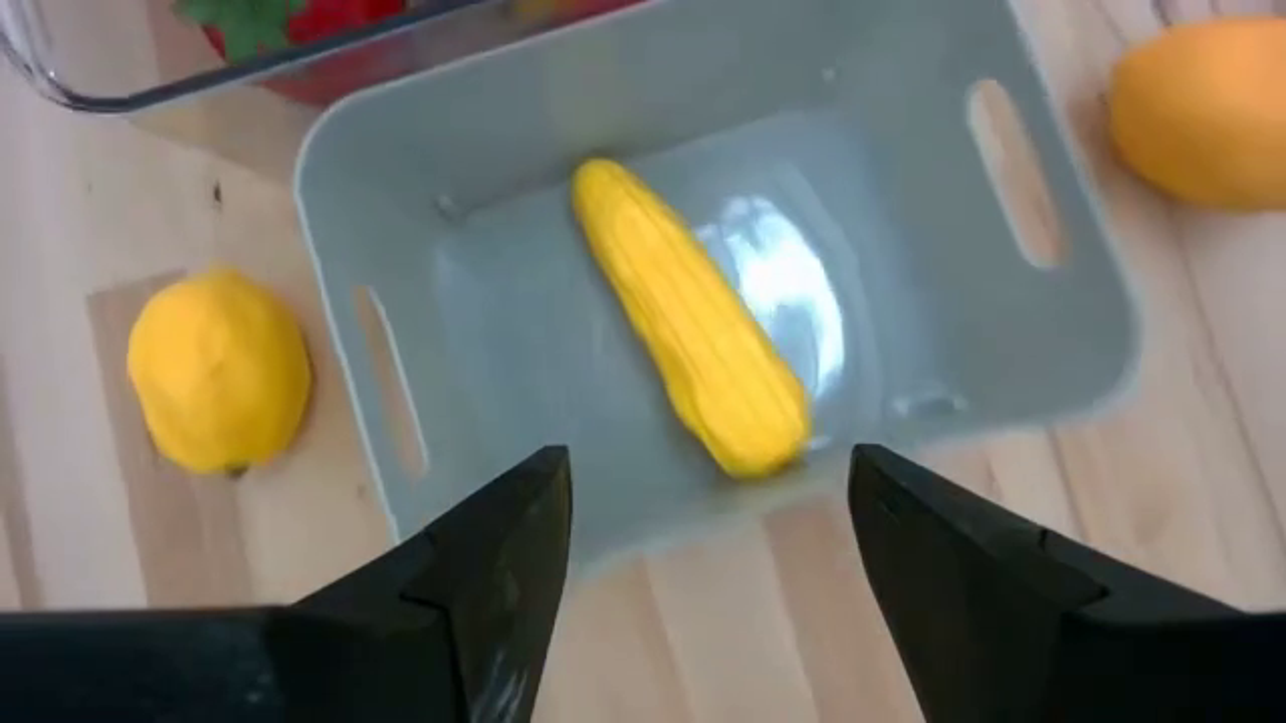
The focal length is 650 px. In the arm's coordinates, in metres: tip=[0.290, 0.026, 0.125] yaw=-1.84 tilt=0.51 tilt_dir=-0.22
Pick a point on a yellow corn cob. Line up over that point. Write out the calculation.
Yellow corn cob: at (738, 398)
Going straight down, the gripper lands at: (688, 474)
Offset right in the image: about 0.014 m
Offset up in the image: about 0.024 m
Image right, in the arm's axes = (cos(yaw), sin(yaw)) = (cos(-1.84), sin(-1.84)) = (-0.266, -0.964)
Image up, in the arm's axes = (-sin(yaw), cos(yaw)) = (0.964, -0.266)
Move = offset right * image right + offset up * image up = 0.014 * (-0.266, -0.964) + 0.024 * (0.964, -0.266) = (0.019, -0.020) m
Goal = tip + move = (0.290, 0.026) + (0.019, -0.020) = (0.309, 0.006) m
Distance to move = sqrt(0.019^2 + (-0.020)^2) = 0.028 m
Lined up before moving (within 0.02 m)? 0.028 >= 0.02, so no
